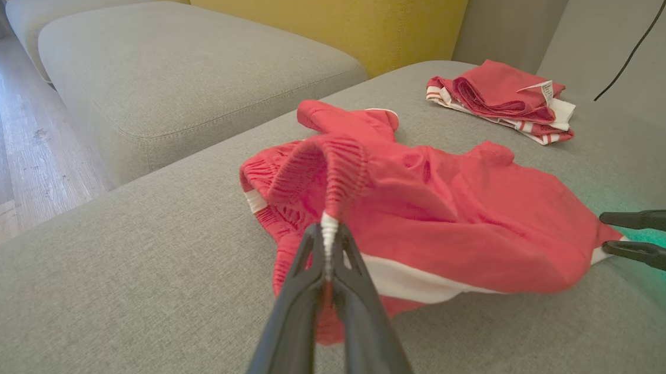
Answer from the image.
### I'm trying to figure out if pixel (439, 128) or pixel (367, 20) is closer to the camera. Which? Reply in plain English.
The nearer one is pixel (439, 128).

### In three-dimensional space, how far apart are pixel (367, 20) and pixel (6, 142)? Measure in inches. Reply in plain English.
Best guess: 54.2 inches.

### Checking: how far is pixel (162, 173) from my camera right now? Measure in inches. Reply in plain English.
I'd say 12.0 inches.

